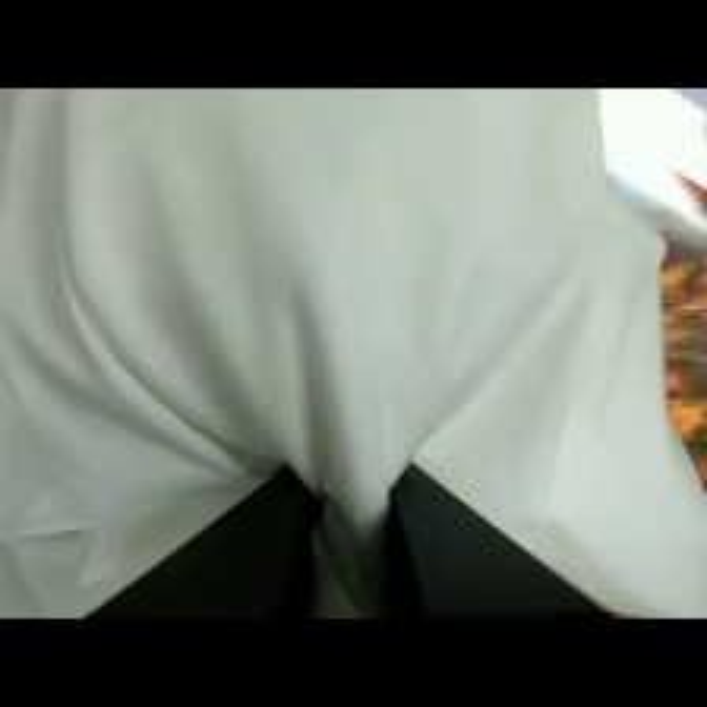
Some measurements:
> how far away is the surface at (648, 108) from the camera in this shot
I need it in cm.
That's 29.3 centimetres.
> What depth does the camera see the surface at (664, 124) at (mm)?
Its depth is about 295 millimetres.
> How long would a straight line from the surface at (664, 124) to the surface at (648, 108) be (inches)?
Looks like 0.4 inches.
